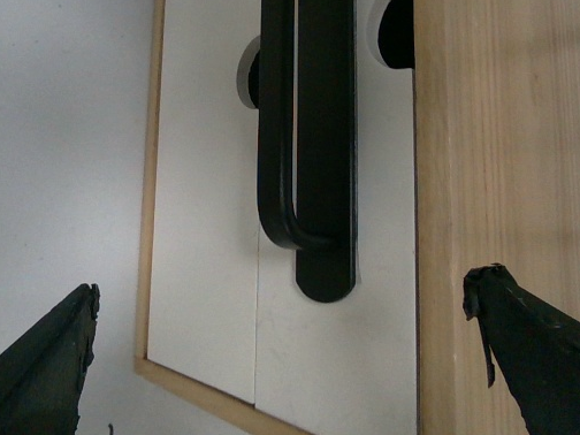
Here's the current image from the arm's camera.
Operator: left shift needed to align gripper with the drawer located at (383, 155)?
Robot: No.
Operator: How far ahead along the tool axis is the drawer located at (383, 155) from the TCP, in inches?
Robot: 3.1
